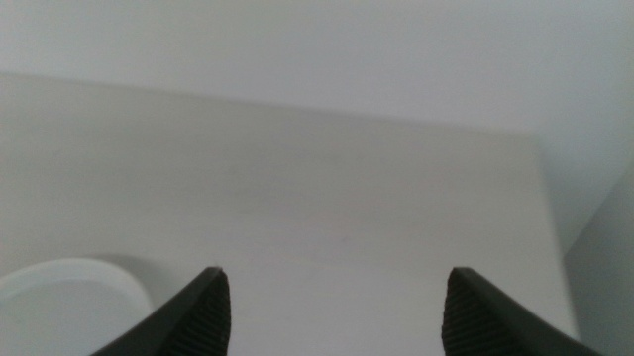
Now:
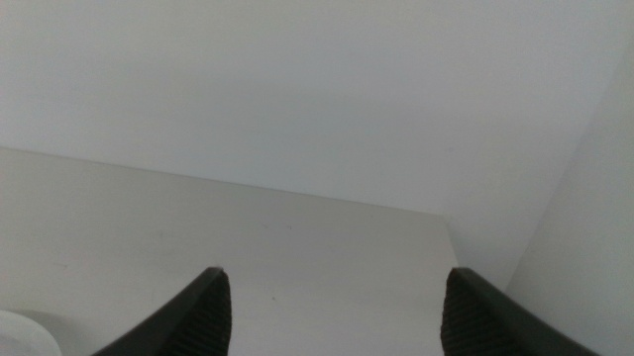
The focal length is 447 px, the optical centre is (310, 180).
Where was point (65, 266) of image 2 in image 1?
[146, 209]
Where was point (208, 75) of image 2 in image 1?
out of view
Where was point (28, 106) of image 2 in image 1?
[88, 43]
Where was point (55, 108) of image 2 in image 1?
[115, 43]
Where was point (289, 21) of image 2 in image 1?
out of view
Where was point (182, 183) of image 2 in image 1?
[247, 114]
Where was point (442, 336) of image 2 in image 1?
on the gripper
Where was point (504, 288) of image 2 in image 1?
[595, 208]
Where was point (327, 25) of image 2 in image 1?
out of view
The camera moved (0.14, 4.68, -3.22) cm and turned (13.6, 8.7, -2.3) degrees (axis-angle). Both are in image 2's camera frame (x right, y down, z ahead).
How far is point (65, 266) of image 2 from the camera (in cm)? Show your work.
Same point in image 1: (146, 209)
Lens distortion: small
Corrected for the turn = (146, 209) rotated by (-13.6, -8.7, 2.3) degrees = (50, 317)
Shift in y = 317 − 266 = 51 px
Pixels from centre = 317 − 180 = 137 px
Depth = (focal length × move down − pixels from centre × move ahead) / shift = (447 × 4.68 − 137 × (-3.22)) / 51 = (2091.96 − (-441.14)) / 51 = 2533.1 / 51 = 49.7 cm
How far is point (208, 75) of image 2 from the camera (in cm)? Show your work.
Same point in image 1: out of view, so can't triangulate
Estimated depth ≈ 59.7 cm
